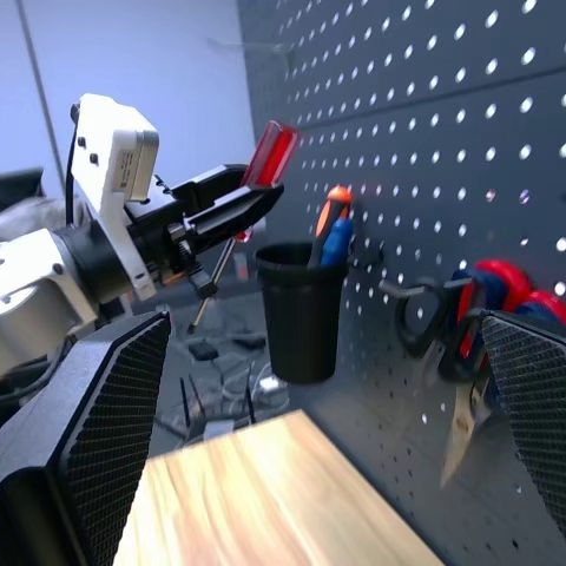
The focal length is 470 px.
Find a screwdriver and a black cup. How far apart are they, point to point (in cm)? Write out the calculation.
Screwdriver: at (339, 197), depth ~ 38.5 cm
Black cup: at (302, 364), depth ~ 39.9 cm
Gap in the image plane ~ 14.4 cm
Depth gap = 39.9 - 38.5 = 1.4 cm
Total distance = sqrt(gap in the image plane**2 + depth gap**2) = sqrt(14.4**2 + 1.4**2) = 14.5 cm
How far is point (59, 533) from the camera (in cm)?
6.2
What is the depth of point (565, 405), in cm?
7.7
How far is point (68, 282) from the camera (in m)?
0.24
